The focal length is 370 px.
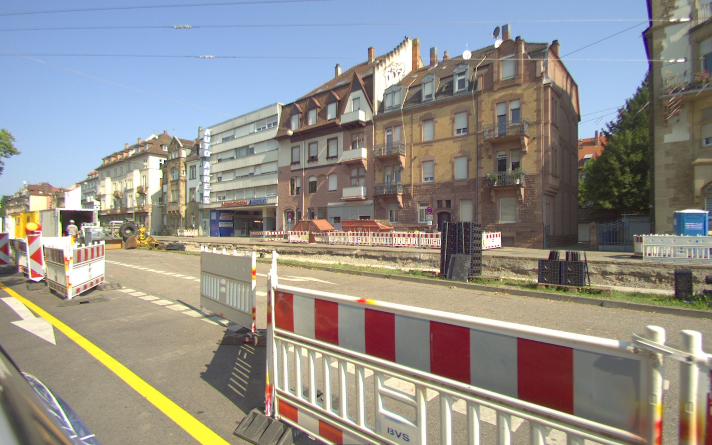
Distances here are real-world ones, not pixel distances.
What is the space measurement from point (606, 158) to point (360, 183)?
92.9 ft

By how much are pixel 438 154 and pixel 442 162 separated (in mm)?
814

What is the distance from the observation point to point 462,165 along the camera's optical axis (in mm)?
29306

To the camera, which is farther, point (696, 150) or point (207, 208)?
point (207, 208)

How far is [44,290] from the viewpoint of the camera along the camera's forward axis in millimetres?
8408

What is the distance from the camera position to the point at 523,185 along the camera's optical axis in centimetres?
2544

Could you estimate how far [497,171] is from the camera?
2742 cm

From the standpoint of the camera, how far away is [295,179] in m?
42.6

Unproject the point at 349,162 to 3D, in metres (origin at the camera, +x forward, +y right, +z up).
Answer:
(35.77, -0.11, 5.55)

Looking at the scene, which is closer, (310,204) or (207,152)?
(310,204)

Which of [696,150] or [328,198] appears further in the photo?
[328,198]

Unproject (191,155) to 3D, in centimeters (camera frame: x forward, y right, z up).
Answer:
(5999, -2569, 1036)

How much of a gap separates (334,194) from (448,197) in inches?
501

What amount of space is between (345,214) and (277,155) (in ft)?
43.3

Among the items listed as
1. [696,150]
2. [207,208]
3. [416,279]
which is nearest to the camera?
[416,279]

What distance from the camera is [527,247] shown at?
25.6m

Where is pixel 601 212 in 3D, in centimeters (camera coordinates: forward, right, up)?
(4288, 2907, 95)

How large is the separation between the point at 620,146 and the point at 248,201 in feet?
143

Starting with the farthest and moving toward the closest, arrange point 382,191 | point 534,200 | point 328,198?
point 328,198 > point 382,191 > point 534,200

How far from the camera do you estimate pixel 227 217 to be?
54.9m

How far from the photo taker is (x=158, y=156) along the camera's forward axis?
7212cm

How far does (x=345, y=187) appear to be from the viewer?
37204 mm

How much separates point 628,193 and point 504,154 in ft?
74.1
